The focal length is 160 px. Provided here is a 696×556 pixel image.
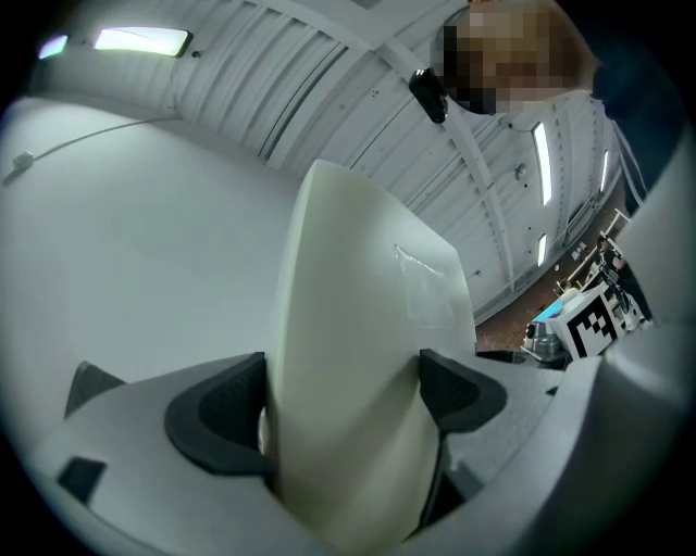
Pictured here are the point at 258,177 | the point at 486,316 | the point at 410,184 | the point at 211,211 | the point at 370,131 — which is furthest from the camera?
the point at 486,316

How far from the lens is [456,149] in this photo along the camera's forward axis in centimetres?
118.9

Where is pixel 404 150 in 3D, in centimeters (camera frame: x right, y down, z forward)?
(48.9, -110.1, 118.7)

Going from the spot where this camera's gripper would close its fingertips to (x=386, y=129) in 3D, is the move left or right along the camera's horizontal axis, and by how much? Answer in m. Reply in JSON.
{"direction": "right", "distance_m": 0.305}

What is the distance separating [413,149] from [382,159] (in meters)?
0.309

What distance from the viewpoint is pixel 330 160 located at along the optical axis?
1188 mm

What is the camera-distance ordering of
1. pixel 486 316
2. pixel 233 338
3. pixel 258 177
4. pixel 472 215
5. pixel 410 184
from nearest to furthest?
pixel 233 338 → pixel 258 177 → pixel 410 184 → pixel 472 215 → pixel 486 316

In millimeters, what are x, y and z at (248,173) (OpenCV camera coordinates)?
(-567, -589, 763)

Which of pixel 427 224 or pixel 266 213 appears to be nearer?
pixel 266 213

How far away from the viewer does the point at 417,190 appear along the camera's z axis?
1.482 m

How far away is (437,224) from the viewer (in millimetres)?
1818

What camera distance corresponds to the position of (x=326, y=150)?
1124mm

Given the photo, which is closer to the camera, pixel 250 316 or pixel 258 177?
pixel 250 316

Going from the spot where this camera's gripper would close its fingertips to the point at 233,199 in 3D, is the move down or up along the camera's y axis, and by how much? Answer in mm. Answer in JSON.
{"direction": "up", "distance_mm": 373}

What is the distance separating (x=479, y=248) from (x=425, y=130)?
6.793 ft

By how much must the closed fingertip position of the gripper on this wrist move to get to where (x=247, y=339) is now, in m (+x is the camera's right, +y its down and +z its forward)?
(-0.238, 0.093, 0.219)

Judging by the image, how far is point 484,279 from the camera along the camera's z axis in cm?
301.8

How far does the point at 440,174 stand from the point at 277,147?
4.920 feet

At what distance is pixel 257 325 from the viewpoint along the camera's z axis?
0.368 metres

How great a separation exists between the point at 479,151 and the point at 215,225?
197.8cm

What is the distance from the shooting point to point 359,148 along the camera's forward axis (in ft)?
3.757

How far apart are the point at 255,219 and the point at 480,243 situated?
2980mm

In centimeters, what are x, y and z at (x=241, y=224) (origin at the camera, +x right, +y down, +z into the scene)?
(-38.5, -18.9, 52.3)

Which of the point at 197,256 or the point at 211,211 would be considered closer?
the point at 197,256

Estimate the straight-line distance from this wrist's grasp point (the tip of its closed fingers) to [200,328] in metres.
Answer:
0.354

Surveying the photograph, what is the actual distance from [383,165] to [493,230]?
2.122 metres

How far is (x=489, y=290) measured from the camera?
3482 millimetres
